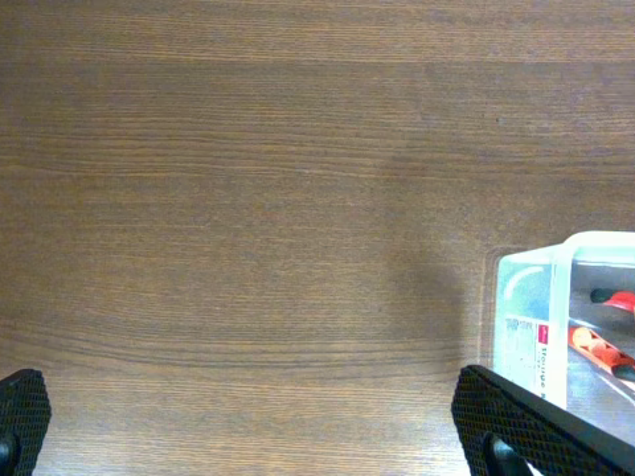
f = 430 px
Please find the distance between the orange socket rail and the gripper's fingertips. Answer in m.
0.352
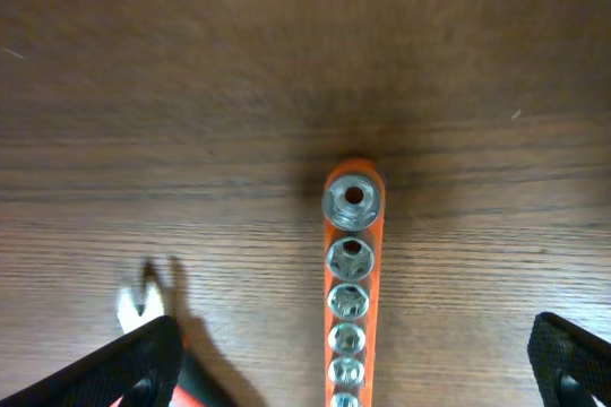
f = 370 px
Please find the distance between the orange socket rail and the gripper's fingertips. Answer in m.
0.047
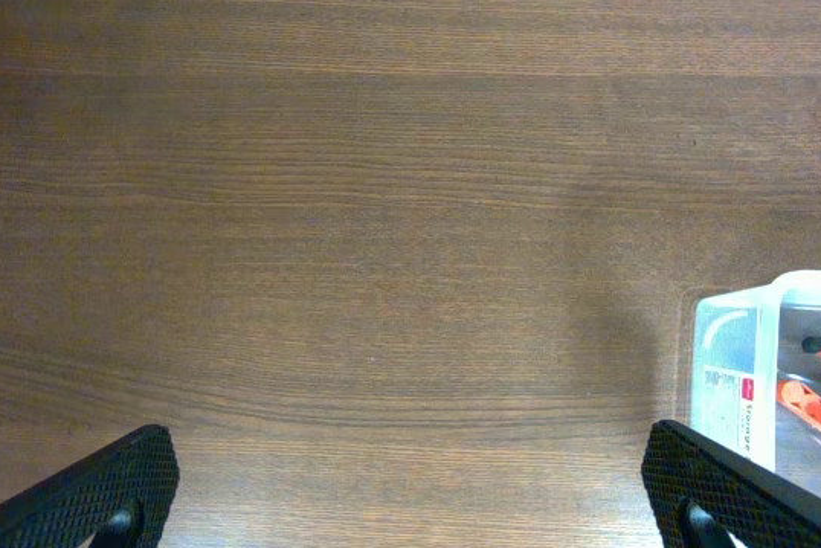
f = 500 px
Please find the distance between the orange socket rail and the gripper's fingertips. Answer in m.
0.353
